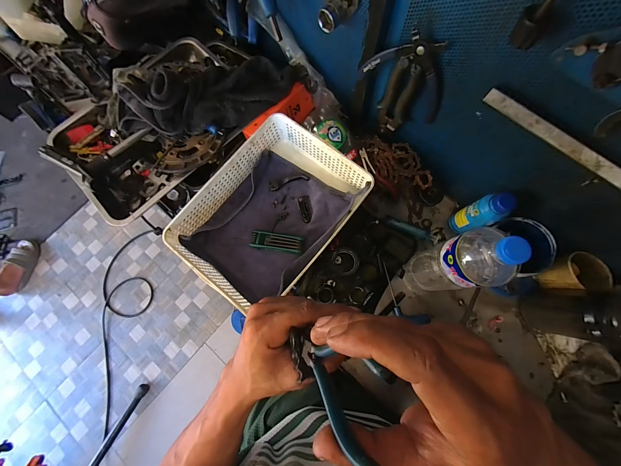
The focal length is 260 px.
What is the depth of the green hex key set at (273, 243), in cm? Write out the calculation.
Opposite edges: (251, 238), (302, 245)
Actual span ≈ 10.5 cm
Span in the image = √((302 - 251)² + (245 - 238)²) = 51 px
Distance = focal length × actual span / span in the image = 260 × 10.5 / 51 = 53.5 cm
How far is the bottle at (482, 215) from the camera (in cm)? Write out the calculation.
Opposite edges: (450, 229), (515, 196)
Actual span ≈ 13.5 cm
Span in the image = √((515 - 450)² + (229 - 196)²) = 73 px
Distance = focal length × actual span / span in the image = 260 × 13.5 / 73 = 48.1 cm
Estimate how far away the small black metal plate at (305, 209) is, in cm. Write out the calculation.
Opposite edges: (301, 196), (309, 222)
Actual span ≈ 5.7 cm
Span in the image = √((309 - 301)² + (222 - 196)²) = 27 px
Distance = focal length × actual span / span in the image = 260 × 5.7 / 27 = 54.9 cm
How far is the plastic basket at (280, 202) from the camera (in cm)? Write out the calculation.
Opposite edges: (328, 144), (207, 284)
Actual span ≈ 36.8 cm
Span in the image = √((328 - 207)² + (284 - 144)²) = 185 px
Distance = focal length × actual span / span in the image = 260 × 36.8 / 185 = 51.7 cm
